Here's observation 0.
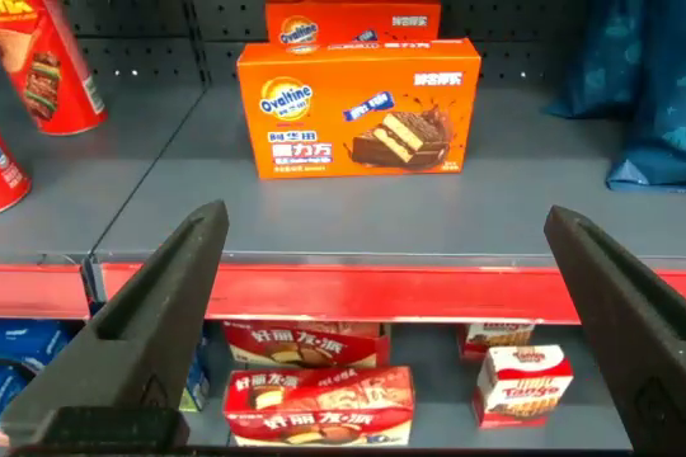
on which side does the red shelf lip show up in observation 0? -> left
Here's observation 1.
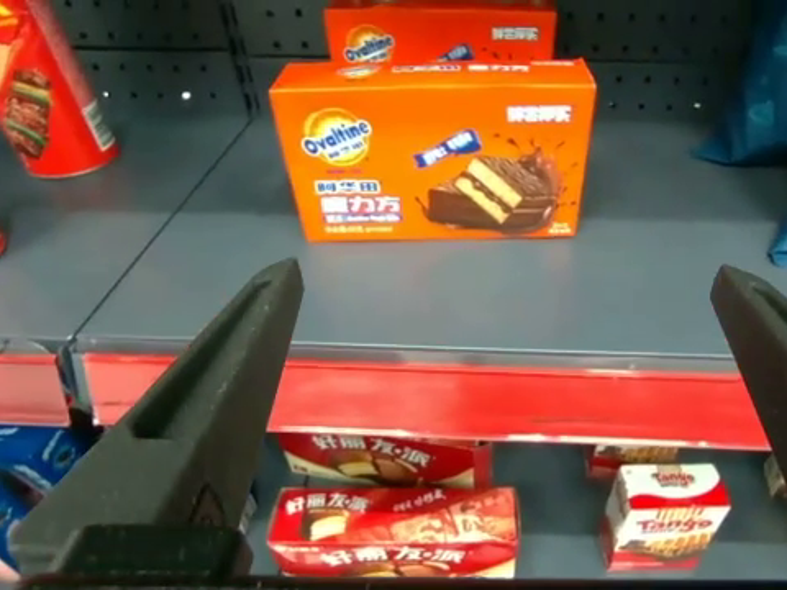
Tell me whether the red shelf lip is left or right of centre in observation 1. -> left
